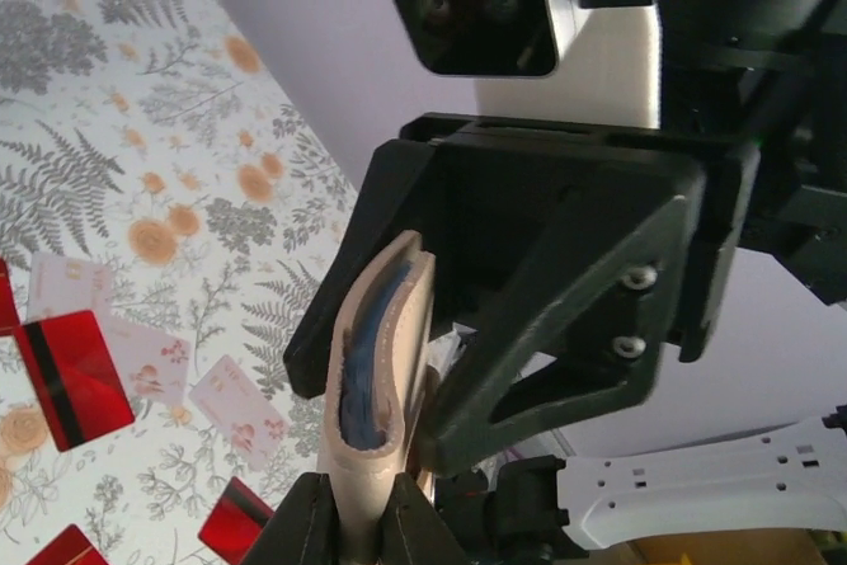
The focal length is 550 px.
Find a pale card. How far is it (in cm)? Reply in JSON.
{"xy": [226, 396], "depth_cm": 44.2}
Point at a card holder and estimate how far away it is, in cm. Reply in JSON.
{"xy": [379, 380], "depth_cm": 8.7}
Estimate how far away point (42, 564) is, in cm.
31.3
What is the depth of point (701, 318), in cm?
14.8
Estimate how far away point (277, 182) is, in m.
0.583
